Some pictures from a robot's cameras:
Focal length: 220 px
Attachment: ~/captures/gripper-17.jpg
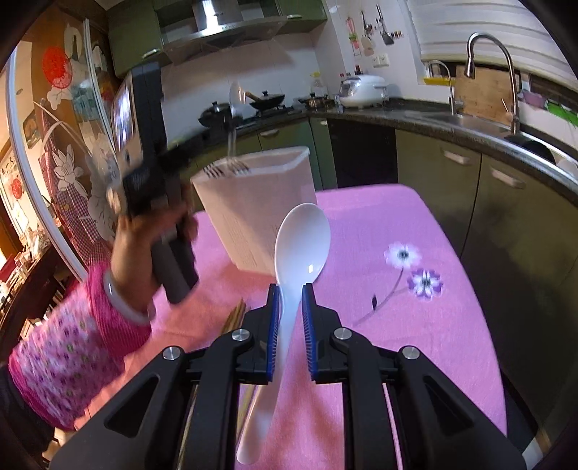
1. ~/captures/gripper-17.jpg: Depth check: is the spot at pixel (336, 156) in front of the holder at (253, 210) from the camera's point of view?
no
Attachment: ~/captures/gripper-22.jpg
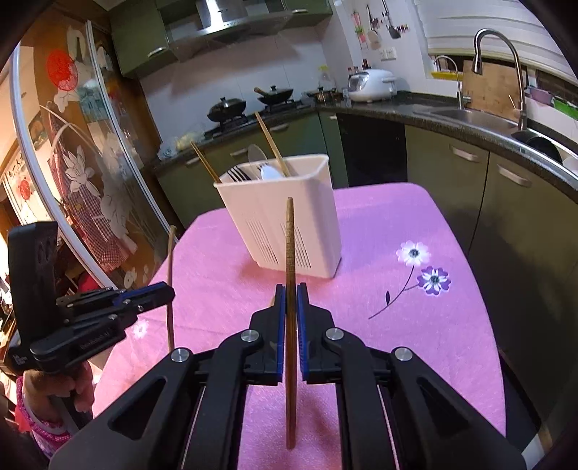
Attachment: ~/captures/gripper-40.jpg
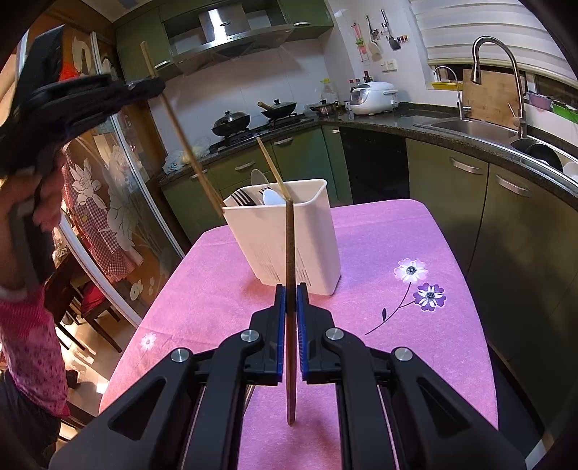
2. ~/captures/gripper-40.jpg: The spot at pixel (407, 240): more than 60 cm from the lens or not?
no
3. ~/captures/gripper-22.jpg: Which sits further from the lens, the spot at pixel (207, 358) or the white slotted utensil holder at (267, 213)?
the white slotted utensil holder at (267, 213)
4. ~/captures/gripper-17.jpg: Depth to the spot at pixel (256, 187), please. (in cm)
about 21.4 cm
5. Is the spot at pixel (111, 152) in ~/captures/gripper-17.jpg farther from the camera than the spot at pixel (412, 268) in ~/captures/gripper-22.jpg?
yes
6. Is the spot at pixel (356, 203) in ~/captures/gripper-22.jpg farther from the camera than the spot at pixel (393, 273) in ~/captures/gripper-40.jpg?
yes
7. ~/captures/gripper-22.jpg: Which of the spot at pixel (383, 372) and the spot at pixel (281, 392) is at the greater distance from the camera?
the spot at pixel (281, 392)
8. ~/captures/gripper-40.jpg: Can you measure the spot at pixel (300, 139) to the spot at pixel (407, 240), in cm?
about 137.3 cm
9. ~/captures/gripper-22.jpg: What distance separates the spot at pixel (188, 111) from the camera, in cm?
about 161.8 cm
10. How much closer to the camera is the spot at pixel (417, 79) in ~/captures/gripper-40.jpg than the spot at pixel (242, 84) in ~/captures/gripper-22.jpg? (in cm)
65.3 cm
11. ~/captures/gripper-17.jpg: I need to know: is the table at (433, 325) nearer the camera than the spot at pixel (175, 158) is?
no
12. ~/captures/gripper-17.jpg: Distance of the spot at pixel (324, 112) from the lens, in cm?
about 127.9 cm
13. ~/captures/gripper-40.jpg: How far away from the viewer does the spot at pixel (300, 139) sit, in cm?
about 151.6 cm
